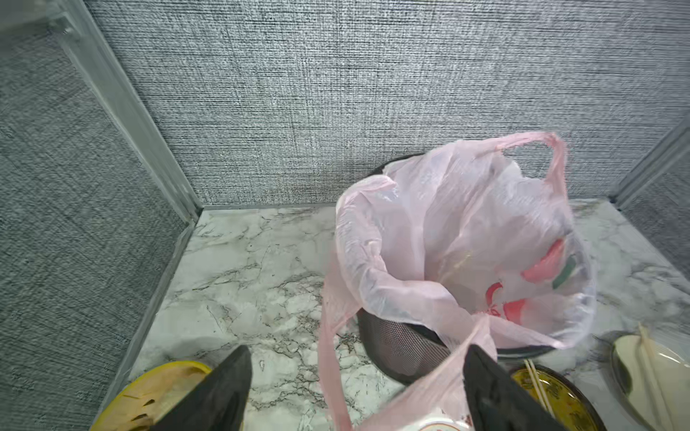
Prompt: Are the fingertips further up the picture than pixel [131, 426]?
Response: yes

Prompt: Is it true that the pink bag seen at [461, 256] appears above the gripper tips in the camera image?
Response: yes

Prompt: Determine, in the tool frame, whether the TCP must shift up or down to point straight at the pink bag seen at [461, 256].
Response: down

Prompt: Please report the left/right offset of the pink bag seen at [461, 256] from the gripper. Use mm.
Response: right: 163 mm

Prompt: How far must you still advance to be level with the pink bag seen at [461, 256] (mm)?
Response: 238 mm

